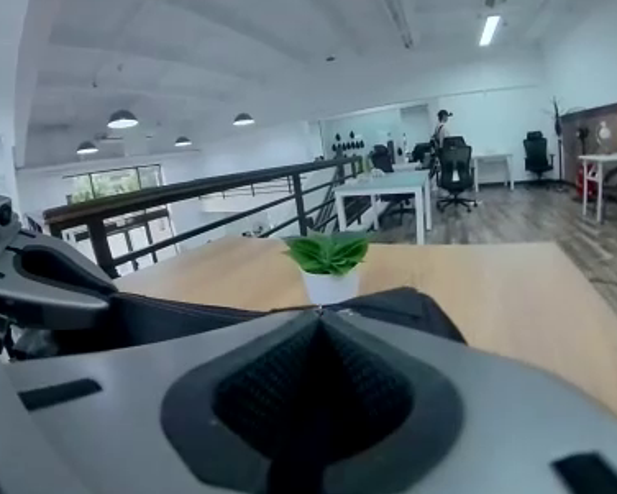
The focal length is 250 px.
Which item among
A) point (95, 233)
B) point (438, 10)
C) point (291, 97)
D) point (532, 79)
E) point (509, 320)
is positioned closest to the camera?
point (509, 320)

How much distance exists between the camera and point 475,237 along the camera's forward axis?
7.904 ft

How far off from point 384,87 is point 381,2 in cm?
222.1

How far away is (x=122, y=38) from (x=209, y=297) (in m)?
4.909

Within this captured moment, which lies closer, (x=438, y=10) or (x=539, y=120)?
(x=438, y=10)

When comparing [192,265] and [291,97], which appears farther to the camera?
[291,97]

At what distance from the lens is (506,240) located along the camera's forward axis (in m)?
2.152

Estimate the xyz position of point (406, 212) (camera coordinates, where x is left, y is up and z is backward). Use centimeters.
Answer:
(-140.0, 46.3, -337.4)

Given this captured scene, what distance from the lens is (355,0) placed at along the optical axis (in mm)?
2725

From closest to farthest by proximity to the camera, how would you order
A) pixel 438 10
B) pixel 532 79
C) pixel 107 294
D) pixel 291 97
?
1. pixel 107 294
2. pixel 438 10
3. pixel 532 79
4. pixel 291 97

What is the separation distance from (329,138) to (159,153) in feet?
14.540

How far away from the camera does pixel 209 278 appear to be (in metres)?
0.686

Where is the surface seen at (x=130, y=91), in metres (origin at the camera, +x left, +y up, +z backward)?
(3.998, 3.187, -4.064)

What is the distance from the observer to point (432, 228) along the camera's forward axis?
2914mm

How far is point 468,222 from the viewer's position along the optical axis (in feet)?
9.330

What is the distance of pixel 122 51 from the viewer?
9.572 ft

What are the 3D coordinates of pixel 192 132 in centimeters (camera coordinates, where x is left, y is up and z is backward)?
(308.3, 288.2, -567.6)

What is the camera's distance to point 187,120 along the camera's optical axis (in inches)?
220.85

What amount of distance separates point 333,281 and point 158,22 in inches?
187.68

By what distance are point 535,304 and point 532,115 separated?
5.628 meters

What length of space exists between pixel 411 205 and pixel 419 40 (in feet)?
12.865

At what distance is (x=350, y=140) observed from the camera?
5499mm

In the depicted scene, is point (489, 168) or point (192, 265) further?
point (489, 168)
